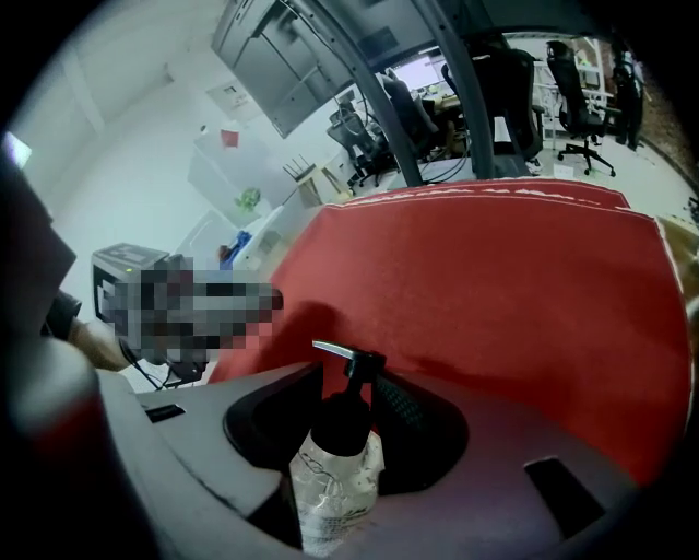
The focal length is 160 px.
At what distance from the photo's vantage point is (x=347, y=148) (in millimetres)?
1933

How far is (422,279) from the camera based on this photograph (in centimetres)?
17.0

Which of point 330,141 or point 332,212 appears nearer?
point 332,212

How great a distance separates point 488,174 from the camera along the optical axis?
305mm

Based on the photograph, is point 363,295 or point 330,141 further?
point 330,141

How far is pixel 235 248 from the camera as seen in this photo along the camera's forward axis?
0.744 m

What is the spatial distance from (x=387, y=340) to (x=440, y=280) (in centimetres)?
8.2

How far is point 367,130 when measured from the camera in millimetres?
1744

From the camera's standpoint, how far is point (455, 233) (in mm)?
175

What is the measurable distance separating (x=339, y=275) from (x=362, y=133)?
7.825 ft

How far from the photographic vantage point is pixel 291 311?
26.2cm

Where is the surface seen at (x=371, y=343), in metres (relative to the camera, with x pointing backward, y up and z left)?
(-0.160, -0.065, -0.023)

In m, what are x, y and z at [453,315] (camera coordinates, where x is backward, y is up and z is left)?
(-0.132, -0.032, -0.094)

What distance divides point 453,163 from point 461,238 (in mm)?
548

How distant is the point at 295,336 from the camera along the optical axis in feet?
0.735

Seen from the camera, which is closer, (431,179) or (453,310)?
(453,310)

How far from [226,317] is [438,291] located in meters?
0.205

